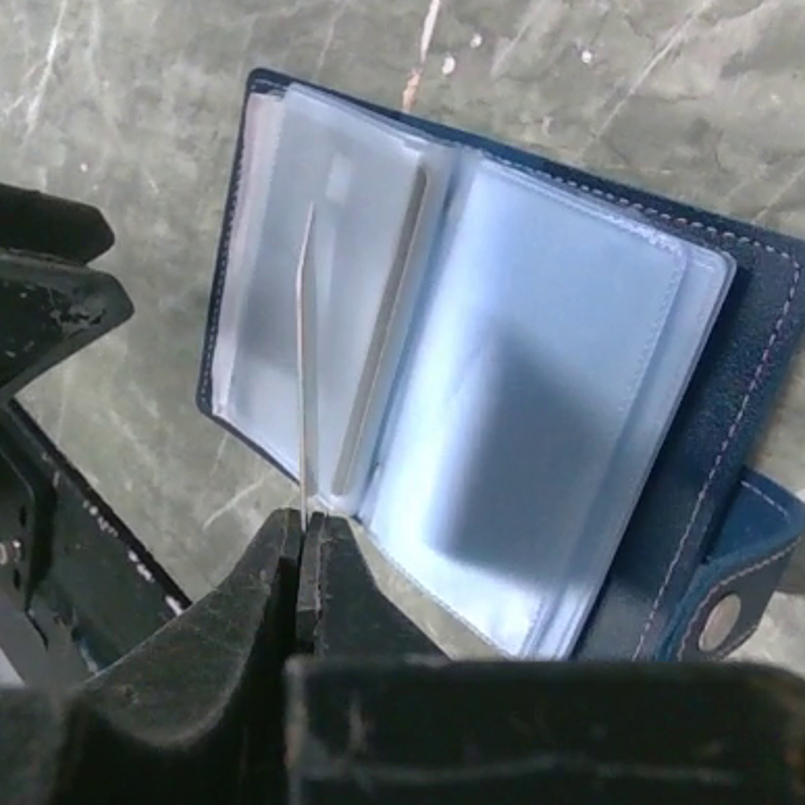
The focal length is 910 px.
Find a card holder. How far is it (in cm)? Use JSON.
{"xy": [560, 319], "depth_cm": 17.5}
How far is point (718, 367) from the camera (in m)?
0.161
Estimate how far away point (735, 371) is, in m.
0.159
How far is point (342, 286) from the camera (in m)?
0.220
